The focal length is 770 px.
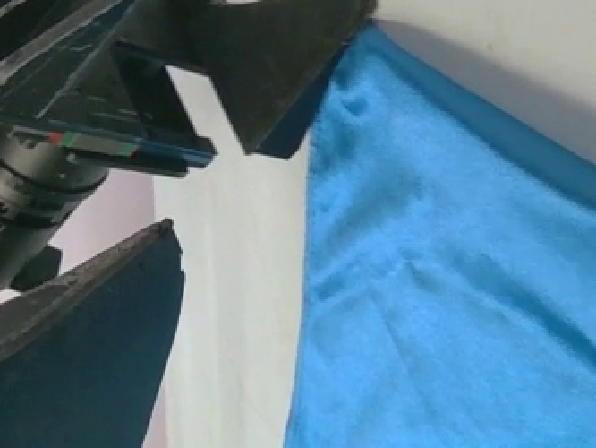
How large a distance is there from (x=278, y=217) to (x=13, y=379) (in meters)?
0.300

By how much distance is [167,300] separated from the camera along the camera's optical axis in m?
0.146

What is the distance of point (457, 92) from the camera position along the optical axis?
0.221m

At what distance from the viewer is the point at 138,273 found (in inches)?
5.14

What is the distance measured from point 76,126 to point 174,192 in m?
0.376

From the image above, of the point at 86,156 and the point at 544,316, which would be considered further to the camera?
the point at 86,156

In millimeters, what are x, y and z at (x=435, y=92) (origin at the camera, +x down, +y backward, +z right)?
(-39, -227, 41)

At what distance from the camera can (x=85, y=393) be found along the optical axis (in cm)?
11.1

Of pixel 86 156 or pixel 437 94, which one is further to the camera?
pixel 86 156

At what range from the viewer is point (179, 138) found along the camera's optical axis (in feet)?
0.982

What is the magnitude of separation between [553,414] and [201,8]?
22.2 centimetres

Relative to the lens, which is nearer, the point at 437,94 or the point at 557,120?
the point at 557,120

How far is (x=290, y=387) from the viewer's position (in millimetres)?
400

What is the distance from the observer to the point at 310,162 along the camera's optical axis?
0.316 m

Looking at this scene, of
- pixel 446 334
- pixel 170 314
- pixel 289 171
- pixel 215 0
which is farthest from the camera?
pixel 289 171

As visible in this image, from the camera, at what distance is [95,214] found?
75.5 centimetres

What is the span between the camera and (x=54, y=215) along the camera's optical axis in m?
0.326

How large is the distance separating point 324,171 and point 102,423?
201 millimetres

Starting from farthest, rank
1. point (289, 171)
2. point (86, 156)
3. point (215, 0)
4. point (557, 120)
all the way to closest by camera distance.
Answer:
point (289, 171) → point (215, 0) → point (86, 156) → point (557, 120)

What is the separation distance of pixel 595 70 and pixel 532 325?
2.72 inches

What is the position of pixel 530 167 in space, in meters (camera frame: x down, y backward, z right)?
(-0.014, -0.188, 0.058)

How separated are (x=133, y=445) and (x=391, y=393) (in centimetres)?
16.8

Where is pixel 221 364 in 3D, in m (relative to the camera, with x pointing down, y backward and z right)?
(0.091, -0.532, -0.049)
